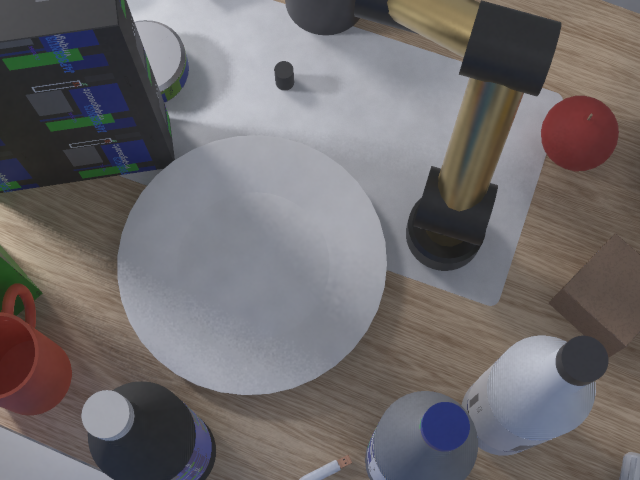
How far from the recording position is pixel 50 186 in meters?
0.971

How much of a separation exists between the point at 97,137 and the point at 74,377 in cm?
22.9

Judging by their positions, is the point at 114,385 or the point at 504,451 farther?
the point at 114,385

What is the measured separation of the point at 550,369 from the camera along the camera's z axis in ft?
2.125

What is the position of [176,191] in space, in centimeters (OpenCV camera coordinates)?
(-14.2, -4.8, 95.5)

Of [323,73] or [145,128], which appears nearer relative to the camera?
[145,128]

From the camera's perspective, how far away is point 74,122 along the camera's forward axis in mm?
843

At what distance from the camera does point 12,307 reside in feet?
2.750

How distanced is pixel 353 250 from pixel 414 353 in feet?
0.378

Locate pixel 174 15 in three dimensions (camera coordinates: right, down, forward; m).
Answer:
(-0.155, -0.239, 1.027)

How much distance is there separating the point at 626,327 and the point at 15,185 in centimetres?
59.9

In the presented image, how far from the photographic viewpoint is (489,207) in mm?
838

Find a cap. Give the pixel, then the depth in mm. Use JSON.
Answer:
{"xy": [284, 75], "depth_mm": 975}

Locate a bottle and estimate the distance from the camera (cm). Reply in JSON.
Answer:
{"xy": [535, 392], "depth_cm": 68.4}

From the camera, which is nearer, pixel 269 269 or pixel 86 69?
pixel 86 69

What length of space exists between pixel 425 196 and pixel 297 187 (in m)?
0.165

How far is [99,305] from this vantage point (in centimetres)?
93.6

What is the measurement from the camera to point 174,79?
0.970 m

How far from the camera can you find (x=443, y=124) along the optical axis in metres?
0.990
